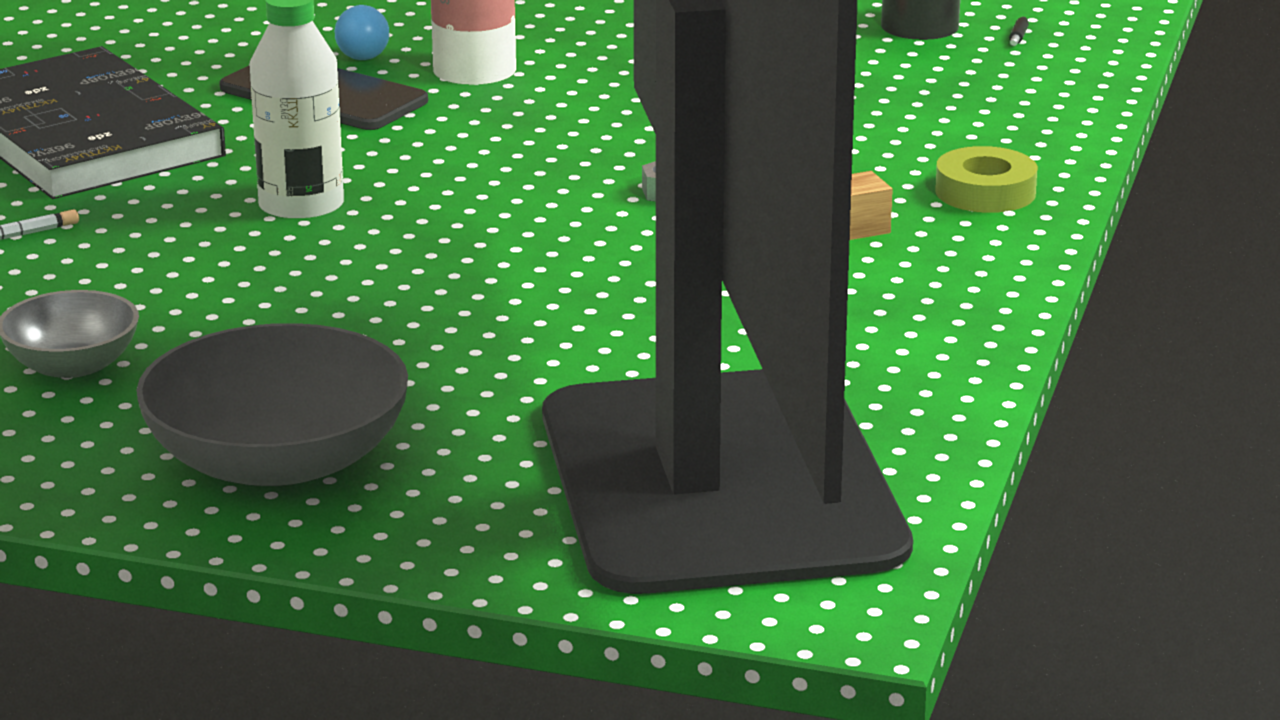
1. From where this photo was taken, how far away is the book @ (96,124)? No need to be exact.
About 2.0 m.
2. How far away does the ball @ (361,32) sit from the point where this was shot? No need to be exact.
The ball @ (361,32) sits about 2.1 m away.
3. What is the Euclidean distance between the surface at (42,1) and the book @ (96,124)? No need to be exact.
It comes to 0.3 m.
